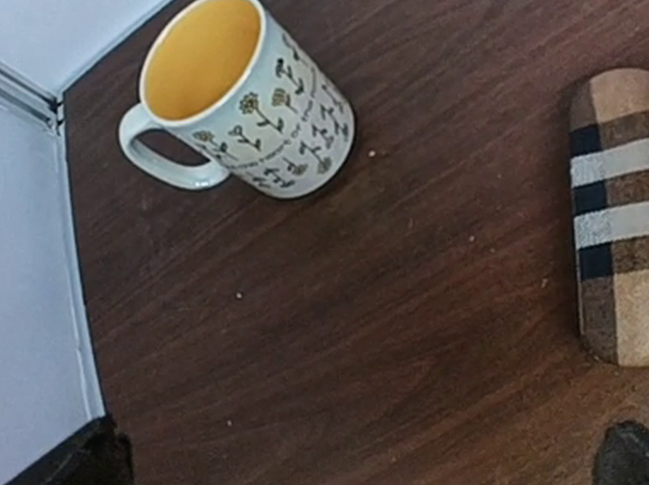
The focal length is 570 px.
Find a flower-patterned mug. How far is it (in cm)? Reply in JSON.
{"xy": [252, 126], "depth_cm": 30.4}
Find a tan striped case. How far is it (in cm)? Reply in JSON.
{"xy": [639, 305], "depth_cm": 23.6}
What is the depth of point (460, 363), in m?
0.298
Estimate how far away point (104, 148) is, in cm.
50.3
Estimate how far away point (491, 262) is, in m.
0.314
